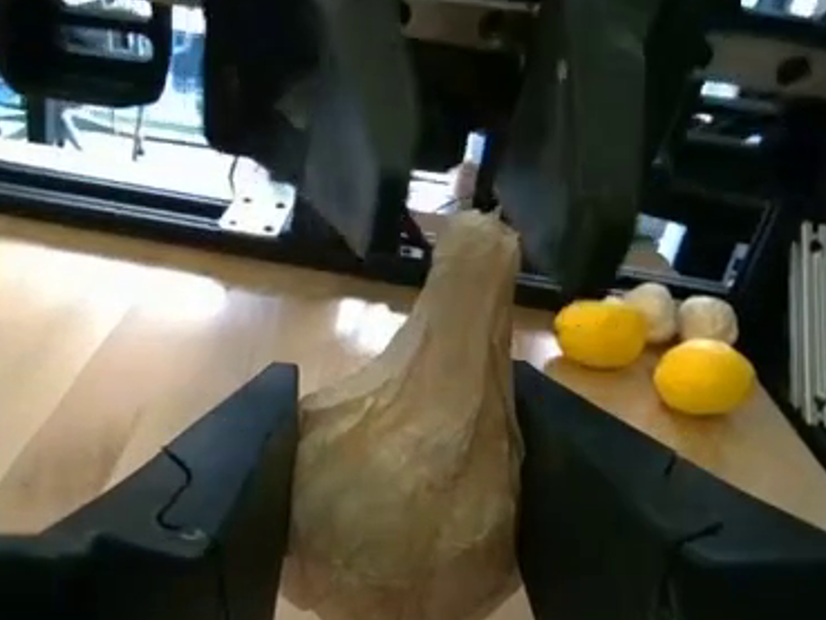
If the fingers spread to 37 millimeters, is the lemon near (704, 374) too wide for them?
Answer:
yes
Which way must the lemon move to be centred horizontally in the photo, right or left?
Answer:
left
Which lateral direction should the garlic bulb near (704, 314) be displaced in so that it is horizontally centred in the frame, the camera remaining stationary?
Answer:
left
